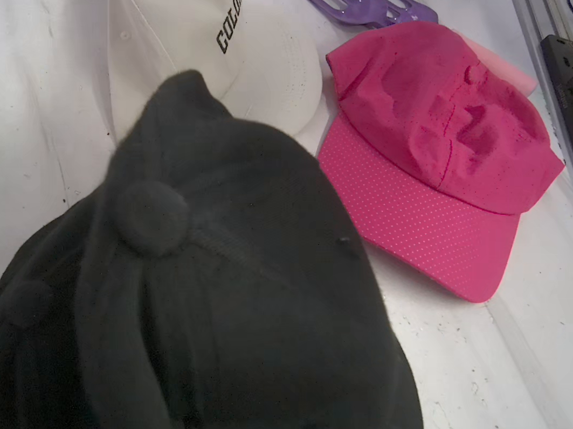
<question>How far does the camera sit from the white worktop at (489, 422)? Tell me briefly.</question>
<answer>The depth is 28.9 cm.</answer>
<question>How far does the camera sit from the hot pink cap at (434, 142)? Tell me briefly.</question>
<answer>The depth is 33.8 cm.</answer>
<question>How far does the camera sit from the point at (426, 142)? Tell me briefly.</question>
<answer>The depth is 33.7 cm.</answer>
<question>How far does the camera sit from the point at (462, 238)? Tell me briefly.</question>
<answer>The depth is 32.4 cm.</answer>
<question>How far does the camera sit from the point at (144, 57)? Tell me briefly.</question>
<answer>The depth is 26.8 cm.</answer>
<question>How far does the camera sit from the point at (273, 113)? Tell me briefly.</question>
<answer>The depth is 33.2 cm.</answer>
